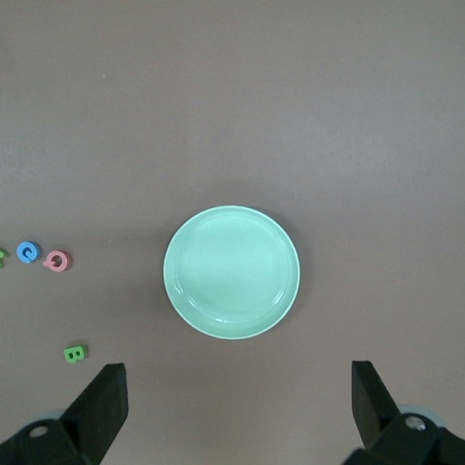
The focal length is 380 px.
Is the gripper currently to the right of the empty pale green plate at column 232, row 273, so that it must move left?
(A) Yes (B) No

(A)

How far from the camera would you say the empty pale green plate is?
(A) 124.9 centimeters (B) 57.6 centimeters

(B)

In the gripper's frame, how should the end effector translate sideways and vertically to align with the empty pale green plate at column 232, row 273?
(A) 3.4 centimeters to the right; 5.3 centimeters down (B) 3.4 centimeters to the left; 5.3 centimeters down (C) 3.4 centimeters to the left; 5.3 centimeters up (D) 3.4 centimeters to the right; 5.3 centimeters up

(B)

